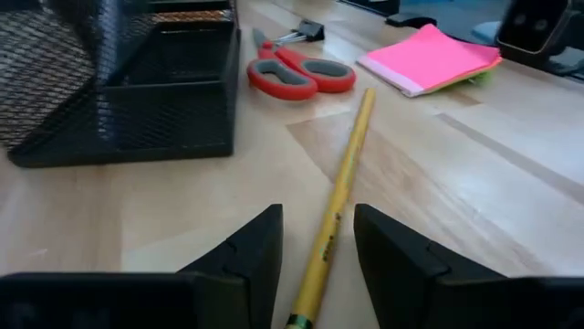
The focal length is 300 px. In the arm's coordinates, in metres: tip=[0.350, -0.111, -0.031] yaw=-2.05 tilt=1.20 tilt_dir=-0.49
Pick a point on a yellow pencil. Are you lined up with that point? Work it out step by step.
Yellow pencil: pixel (339, 203)
Spot straight below the gripper: (319, 232)
Error right in the picture ≈ 0.010 m
Error up in the picture ≈ 0.015 m
Picture right, in the arm's axes = (cos(yaw), sin(yaw)) = (cos(-2.05), sin(-2.05)) = (-0.461, -0.887)
Picture up, in the arm's axes = (-sin(yaw), cos(yaw)) = (0.887, -0.461)
Move = error right × picture right + error up × picture up = 0.010 × (-0.461, -0.887) + 0.015 × (0.887, -0.461) = (0.009, -0.016) m
Target = tip + move = (0.350, -0.111) + (0.009, -0.016) = (0.359, -0.127) m
Distance to move = √(0.009² + (-0.016)²) = 0.018 m
Lined up (within 0.02 m)? 0.018 < 0.02, so yes
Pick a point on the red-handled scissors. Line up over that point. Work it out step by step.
Red-handled scissors: pixel (299, 70)
Spot straight below the gripper: (319, 232)
Error right in the picture ≈ -0.005 m
Error up in the picture ≈ 0.154 m
Picture right, in the arm's axes = (cos(yaw), sin(yaw)) = (cos(-2.05), sin(-2.05)) = (-0.461, -0.887)
Picture up, in the arm's axes = (-sin(yaw), cos(yaw)) = (0.887, -0.461)
Move = error right × picture right + error up × picture up = -0.005 × (-0.461, -0.887) + 0.154 × (0.887, -0.461) = (0.139, -0.067) m
Target = tip + move = (0.350, -0.111) + (0.139, -0.067) = (0.489, -0.178) m
Distance to move = √(0.139² + (-0.067)²) = 0.154 m
Lined up to begin with (within 0.02 m)? 0.154 ≥ 0.02, so no
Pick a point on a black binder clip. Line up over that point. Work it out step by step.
Black binder clip: pixel (308, 33)
Spot straight below the gripper: (319, 232)
Error right in the picture ≈ 0.008 m (measured in the arm's xy plane; from this camera angle, the point appears left of the landing spot)
Error up in the picture ≈ 0.280 m
Picture right, in the arm's axes = (cos(yaw), sin(yaw)) = (cos(-2.05), sin(-2.05)) = (-0.461, -0.887)
Picture up, in the arm's axes = (-sin(yaw), cos(yaw)) = (0.887, -0.461)
Move = error right × picture right + error up × picture up = 0.008 × (-0.461, -0.887) + 0.280 × (0.887, -0.461) = (0.245, -0.136) m
Target = tip + move = (0.350, -0.111) + (0.245, -0.136) = (0.595, -0.247) m
Distance to move = √(0.245² + (-0.136)²) = 0.280 m
Lined up to begin with (within 0.02 m)? 0.280 ≥ 0.02, so no
